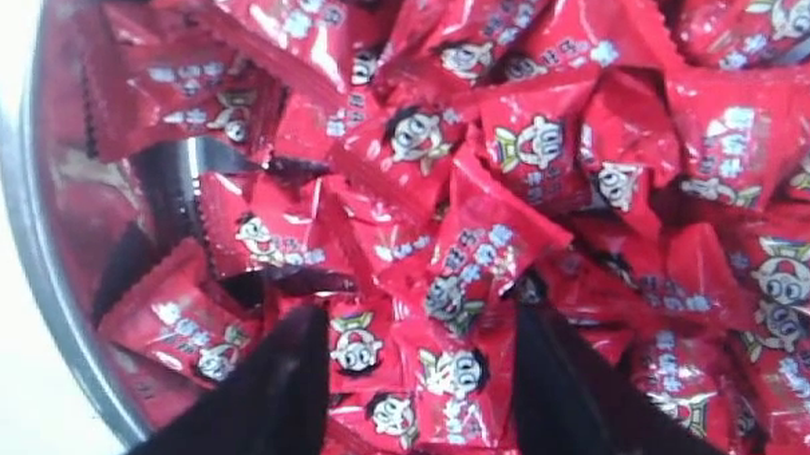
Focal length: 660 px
### How far must I translate sideways so my jaws align with the red candy at column 747, row 125 (centimeters)? Leave out the unit. Count right as positive.
6.3

### Wrist camera view: which way, up or down, to aim the gripper at the red candy at column 747, row 125?
up

### How far does the TCP still need to travel forward to reach the level of the red candy at column 747, row 125 (centimeters)? Leave out the unit.
2.2

